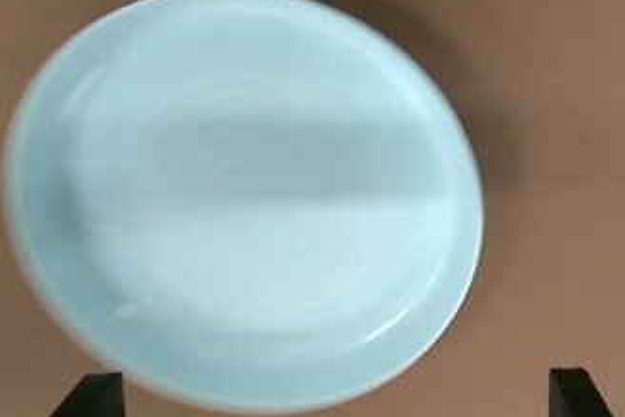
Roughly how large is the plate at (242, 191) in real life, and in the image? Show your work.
Actual size ≈ 18.6 cm
Opposite edges: (26, 90), (457, 305)
Size in the image = √((457 - 26)² + (305 - 90)²) = 482 px
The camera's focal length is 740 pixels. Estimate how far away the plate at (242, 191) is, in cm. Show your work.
Depth = focal length · actual size / size in the image = 740 · 18.6 / 482 = 28.6 cm
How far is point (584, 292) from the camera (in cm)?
30.9
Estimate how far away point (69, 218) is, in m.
0.302
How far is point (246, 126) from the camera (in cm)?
28.7
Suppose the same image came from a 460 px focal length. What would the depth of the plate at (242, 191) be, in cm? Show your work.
Depth = focal length · actual size / size in the image = 460 · 18.6 / 482 = 17.8 cm
